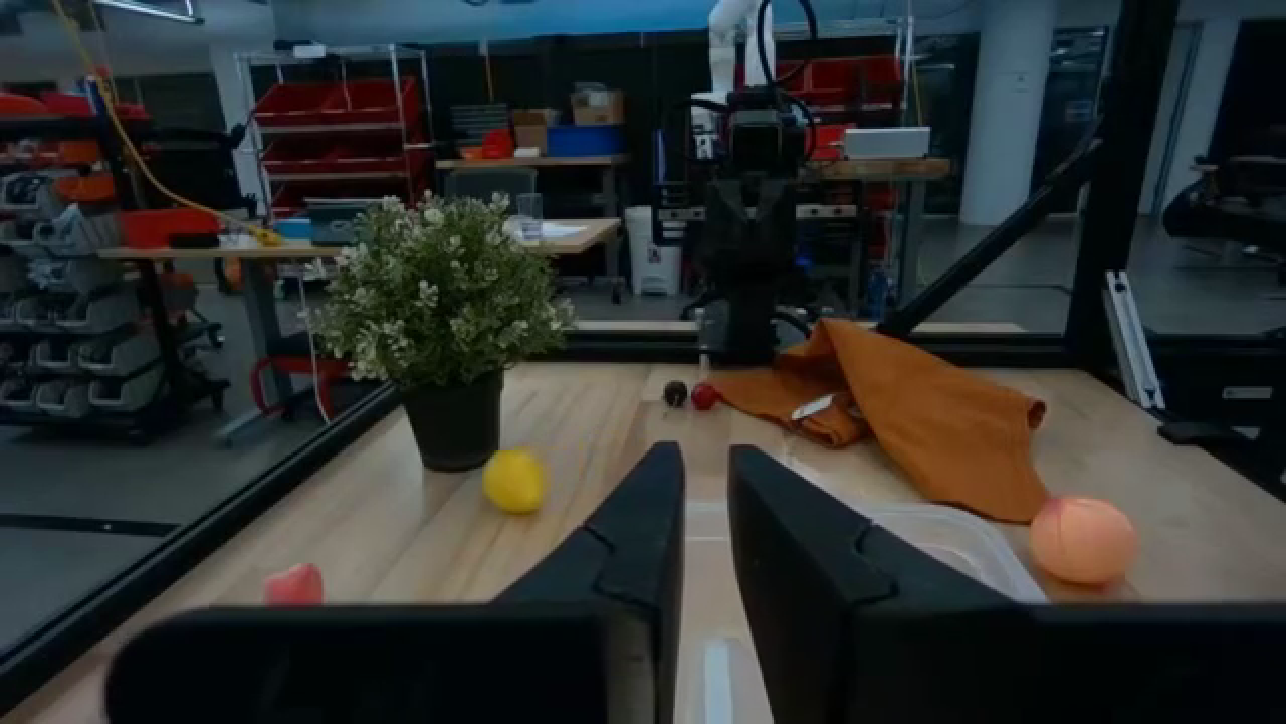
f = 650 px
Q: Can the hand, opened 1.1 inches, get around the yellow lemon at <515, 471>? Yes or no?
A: no
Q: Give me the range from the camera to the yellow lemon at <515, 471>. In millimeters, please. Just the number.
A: 460
